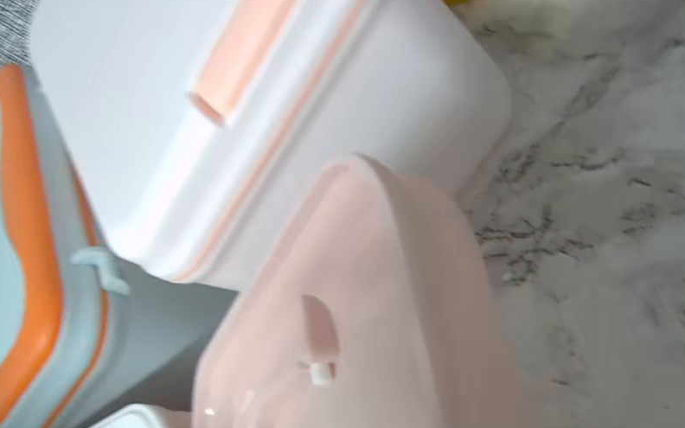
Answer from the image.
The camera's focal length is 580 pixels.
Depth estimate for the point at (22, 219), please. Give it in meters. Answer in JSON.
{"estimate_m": 0.298}
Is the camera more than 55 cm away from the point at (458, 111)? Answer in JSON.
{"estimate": false}
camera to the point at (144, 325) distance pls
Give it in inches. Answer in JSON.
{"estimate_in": 11.3}
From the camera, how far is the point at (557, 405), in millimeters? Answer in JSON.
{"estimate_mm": 253}
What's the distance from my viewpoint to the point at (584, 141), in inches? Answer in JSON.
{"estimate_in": 11.0}
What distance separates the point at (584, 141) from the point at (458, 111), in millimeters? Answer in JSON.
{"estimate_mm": 61}
